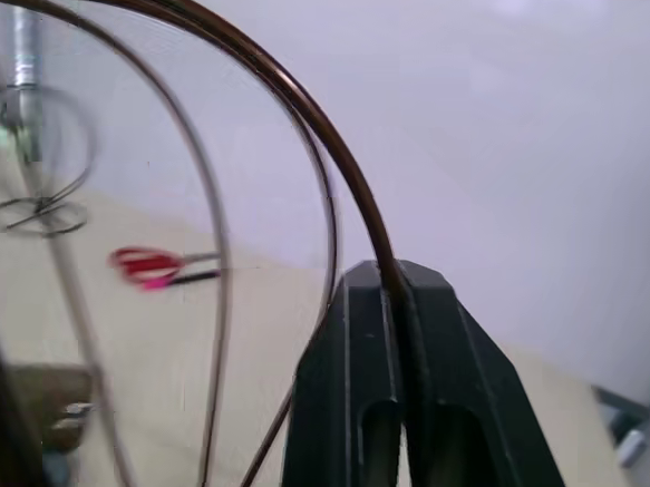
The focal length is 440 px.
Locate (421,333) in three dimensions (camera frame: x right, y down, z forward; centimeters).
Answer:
(1.5, 1.4, 6.8)

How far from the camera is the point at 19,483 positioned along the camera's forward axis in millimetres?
82

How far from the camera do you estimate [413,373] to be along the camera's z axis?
66 mm

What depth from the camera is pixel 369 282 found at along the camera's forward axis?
0.080 metres

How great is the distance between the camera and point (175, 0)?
0.077 metres

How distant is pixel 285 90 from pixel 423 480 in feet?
0.225

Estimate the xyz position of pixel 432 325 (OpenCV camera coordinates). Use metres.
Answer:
(0.017, 0.013, 0.069)

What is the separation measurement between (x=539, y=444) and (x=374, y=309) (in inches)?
1.19

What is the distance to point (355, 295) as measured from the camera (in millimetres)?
77

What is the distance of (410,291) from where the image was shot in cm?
7.6

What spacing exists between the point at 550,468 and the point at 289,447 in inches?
1.37

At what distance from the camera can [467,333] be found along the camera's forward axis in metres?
0.069

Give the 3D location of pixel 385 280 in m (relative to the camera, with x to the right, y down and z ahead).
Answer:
(0.011, 0.007, 0.080)

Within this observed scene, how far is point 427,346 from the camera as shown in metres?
0.066

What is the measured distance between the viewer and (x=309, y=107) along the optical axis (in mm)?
79
